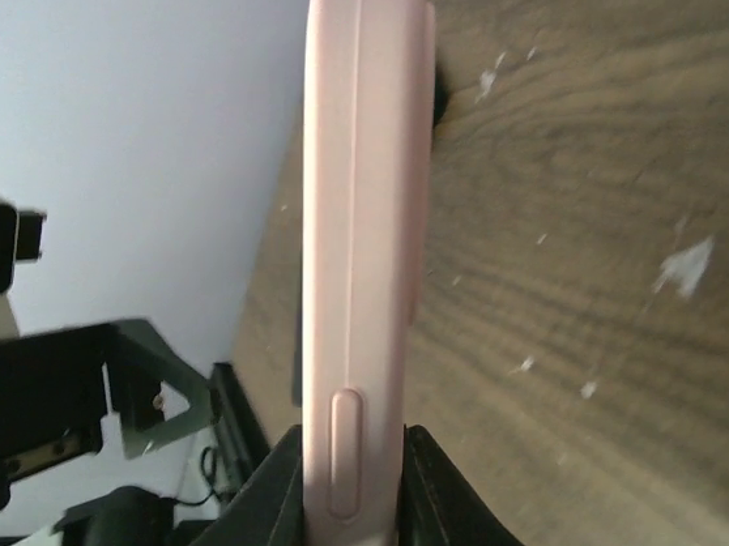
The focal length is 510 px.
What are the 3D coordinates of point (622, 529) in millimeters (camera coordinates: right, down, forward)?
(90, 89, 178)

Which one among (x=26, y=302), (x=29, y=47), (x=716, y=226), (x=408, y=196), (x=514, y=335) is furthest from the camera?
(x=26, y=302)

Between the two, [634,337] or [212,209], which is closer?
[634,337]

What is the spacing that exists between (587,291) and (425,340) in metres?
0.108

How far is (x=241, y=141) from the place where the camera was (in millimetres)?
642

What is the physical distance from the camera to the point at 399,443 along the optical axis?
6.8cm

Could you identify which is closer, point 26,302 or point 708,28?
point 708,28

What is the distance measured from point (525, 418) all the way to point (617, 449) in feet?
0.143

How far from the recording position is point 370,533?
2.70 inches

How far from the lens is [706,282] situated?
0.559ft

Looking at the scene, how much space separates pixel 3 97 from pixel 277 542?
641 millimetres

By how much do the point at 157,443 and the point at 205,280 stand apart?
472 mm

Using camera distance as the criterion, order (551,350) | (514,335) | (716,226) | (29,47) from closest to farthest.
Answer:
1. (716,226)
2. (551,350)
3. (514,335)
4. (29,47)

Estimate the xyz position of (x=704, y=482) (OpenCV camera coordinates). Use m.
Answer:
(0.105, 0.065, 0.160)

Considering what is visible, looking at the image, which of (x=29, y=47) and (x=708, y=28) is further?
(x=29, y=47)

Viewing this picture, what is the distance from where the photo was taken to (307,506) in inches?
2.78

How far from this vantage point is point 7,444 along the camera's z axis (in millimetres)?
210

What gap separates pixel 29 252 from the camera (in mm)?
213

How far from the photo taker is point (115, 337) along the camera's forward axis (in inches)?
9.18

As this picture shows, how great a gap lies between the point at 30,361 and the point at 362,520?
8.05 inches

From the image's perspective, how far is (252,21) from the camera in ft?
2.003

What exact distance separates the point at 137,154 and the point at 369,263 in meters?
0.618

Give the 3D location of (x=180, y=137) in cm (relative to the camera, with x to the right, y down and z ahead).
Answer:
(-22.4, -16.5, 61.2)
